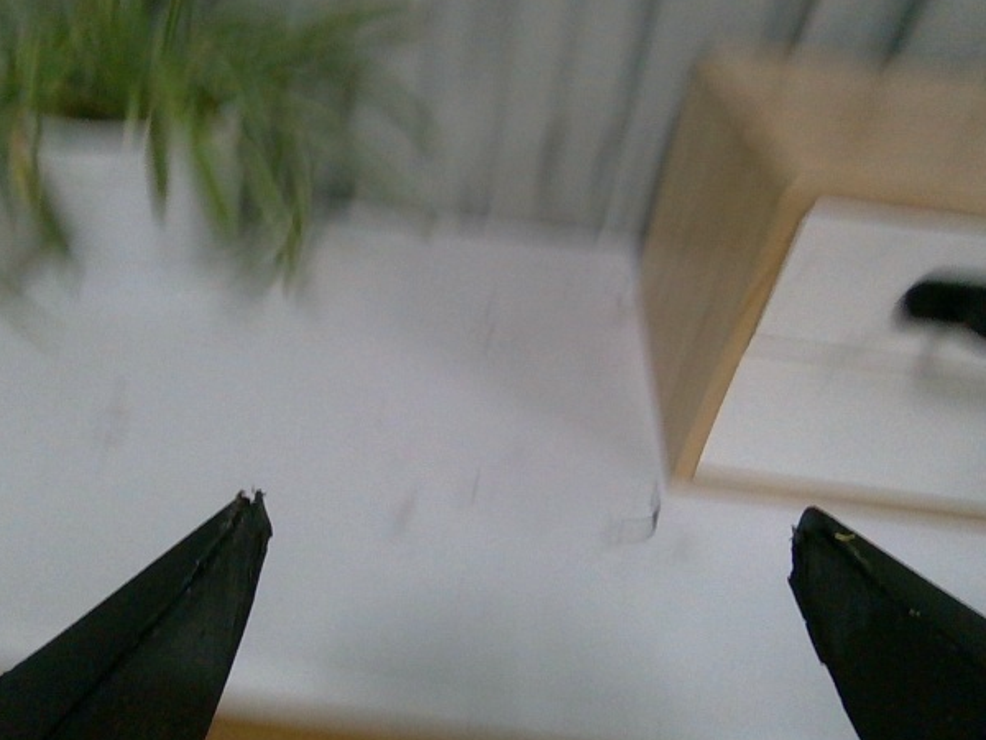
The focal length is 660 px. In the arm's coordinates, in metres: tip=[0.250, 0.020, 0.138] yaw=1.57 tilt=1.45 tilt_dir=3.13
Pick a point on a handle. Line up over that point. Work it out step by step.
Handle: pixel (944, 305)
Where the gripper would land: below the image
Offset right in the image: about 0.234 m
Offset up in the image: about 0.202 m
Image right, in the arm's axes = (cos(yaw), sin(yaw)) = (cos(1.57), sin(1.57)) = (0.001, 1.000)
Image up, in the arm's axes = (-sin(yaw), cos(yaw)) = (-1.000, 0.001)
Move = offset right * image right + offset up * image up = 0.234 * (0.001, 1.000) + 0.202 * (-1.000, 0.001) = (-0.202, 0.234) m
Goal = tip + move = (0.250, 0.020) + (-0.202, 0.234) = (0.048, 0.254) m
Distance to move = sqrt((-0.202)^2 + 0.234^2) = 0.309 m
Lined up before moving (within 0.02 m)? 0.309 >= 0.02, so no
